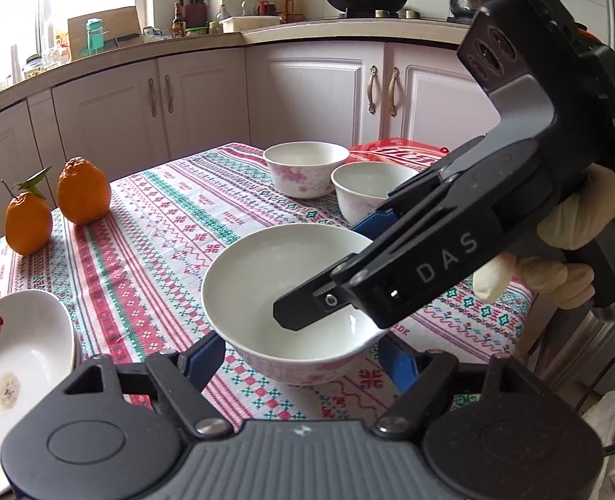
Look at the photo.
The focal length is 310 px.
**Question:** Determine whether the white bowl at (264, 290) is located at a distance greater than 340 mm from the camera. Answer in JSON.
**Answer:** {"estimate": false}

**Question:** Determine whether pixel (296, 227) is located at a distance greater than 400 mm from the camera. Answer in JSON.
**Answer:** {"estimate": false}

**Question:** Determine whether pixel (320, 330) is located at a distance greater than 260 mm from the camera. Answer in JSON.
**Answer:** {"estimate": false}

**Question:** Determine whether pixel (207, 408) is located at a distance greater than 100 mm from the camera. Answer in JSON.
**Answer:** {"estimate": false}

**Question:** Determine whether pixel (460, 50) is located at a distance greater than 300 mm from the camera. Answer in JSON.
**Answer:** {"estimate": false}

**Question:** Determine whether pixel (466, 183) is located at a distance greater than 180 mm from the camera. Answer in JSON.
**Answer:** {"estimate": false}

